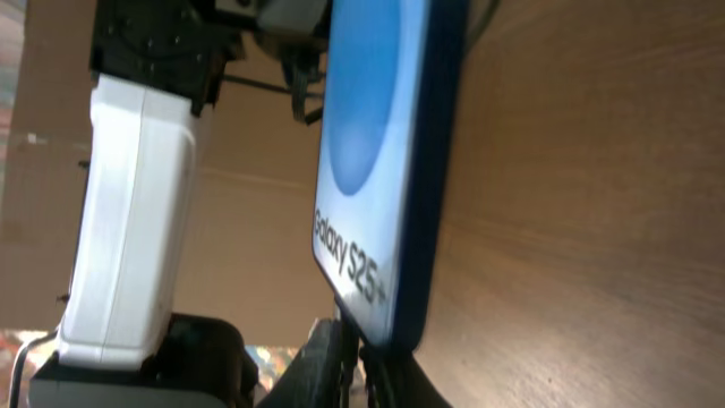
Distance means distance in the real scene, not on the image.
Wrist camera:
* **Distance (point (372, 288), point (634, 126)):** 32 centimeters
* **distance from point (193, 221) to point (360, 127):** 82 centimeters
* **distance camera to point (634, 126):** 29 centimeters
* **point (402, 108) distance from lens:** 6 centimeters
